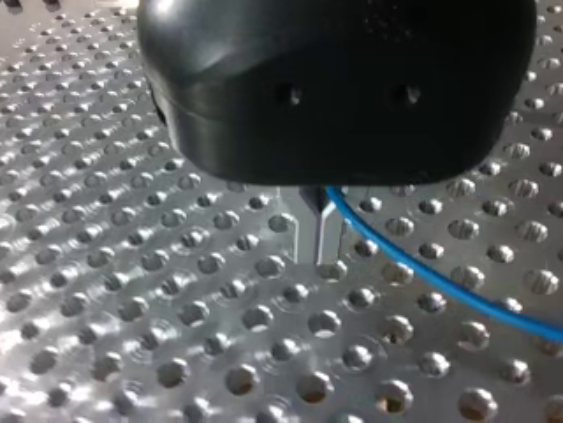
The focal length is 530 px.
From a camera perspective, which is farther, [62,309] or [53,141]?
[53,141]

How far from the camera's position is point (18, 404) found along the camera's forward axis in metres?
0.15

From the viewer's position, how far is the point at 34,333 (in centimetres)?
16.6

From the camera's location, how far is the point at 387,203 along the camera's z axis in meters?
0.19

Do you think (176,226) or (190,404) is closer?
(190,404)

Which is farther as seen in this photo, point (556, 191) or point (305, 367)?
point (556, 191)

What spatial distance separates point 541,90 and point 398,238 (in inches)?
3.93

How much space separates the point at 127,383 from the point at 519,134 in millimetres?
162

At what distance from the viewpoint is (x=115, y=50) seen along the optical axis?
0.972 ft

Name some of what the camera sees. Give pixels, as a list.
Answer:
- cable (463, 293)

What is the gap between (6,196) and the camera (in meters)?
0.22

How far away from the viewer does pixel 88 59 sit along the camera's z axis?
29.2cm

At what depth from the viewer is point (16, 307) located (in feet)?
0.57

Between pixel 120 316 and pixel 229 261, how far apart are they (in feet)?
0.13

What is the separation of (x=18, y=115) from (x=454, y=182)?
0.671ft

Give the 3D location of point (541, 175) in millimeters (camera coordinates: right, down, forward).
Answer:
(90, -12, 187)

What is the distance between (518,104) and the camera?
216mm

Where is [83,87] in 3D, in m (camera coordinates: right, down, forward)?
(-0.100, -0.063, 0.272)
